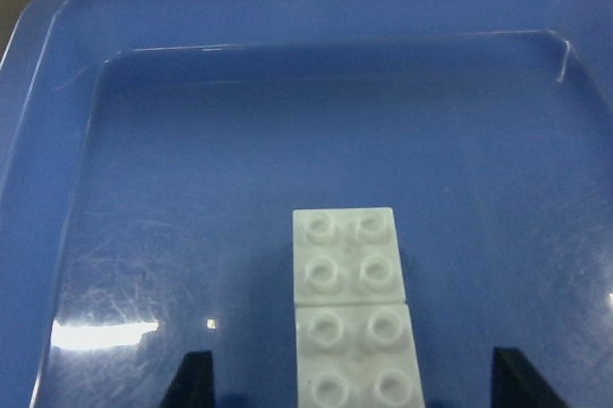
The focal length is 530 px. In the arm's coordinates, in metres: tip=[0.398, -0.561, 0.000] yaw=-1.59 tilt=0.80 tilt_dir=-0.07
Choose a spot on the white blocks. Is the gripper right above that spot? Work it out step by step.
White blocks: pixel (355, 321)
Where the gripper would land: (350, 368)
Gap right in the image ≈ 0.000 m
Gap up in the image ≈ 0.006 m
Image right, in the arm's axes = (cos(yaw), sin(yaw)) = (cos(-1.59), sin(-1.59)) = (-0.019, -1.000)
Image up, in the arm's axes = (-sin(yaw), cos(yaw)) = (1.000, -0.019)
Move = gap right · image right + gap up · image up = 0.000 · (-0.019, -1.000) + 0.006 · (1.000, -0.019) = (0.006, 0.000) m
Goal = tip + move = (0.398, -0.561) + (0.006, 0.000) = (0.404, -0.561) m
Distance to move = √(0.006² + 0.000²) = 0.006 m
Lined up (within 0.02 m)? 0.006 < 0.02, so yes
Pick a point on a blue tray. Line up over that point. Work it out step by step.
Blue tray: pixel (48, 133)
Where the gripper would land: (350, 368)
Gap right in the image ≈ -0.106 m
Gap up in the image ≈ 0.077 m
Image right, in the arm's axes = (cos(yaw), sin(yaw)) = (cos(-1.59), sin(-1.59)) = (-0.019, -1.000)
Image up, in the arm's axes = (-sin(yaw), cos(yaw)) = (1.000, -0.019)
Move = gap right · image right + gap up · image up = -0.106 · (-0.019, -1.000) + 0.077 · (1.000, -0.019) = (0.079, 0.105) m
Goal = tip + move = (0.398, -0.561) + (0.079, 0.105) = (0.477, -0.456) m
Distance to move = √(0.079² + 0.105²) = 0.131 m
Lined up before the move (within 0.02 m)? 0.131 ≥ 0.02, so no
